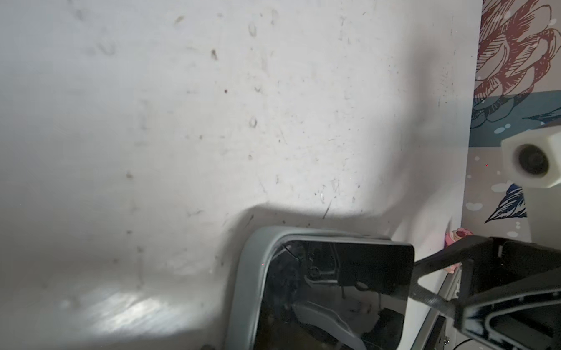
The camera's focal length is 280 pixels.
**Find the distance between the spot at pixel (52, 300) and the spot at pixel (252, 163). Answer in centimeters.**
Close to 6.6 centimeters.

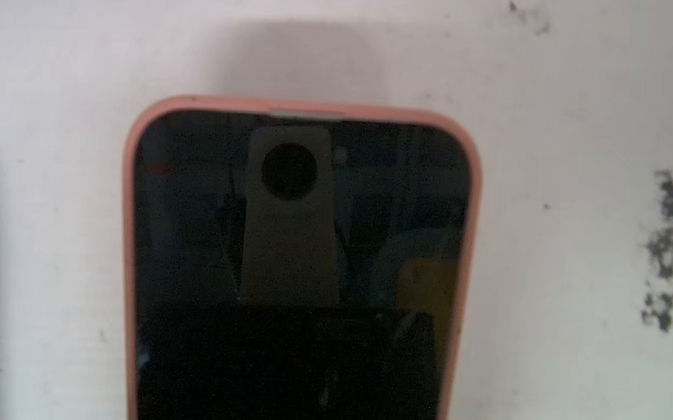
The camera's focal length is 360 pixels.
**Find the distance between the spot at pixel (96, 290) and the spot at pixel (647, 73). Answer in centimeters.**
Close to 17.6 centimeters.

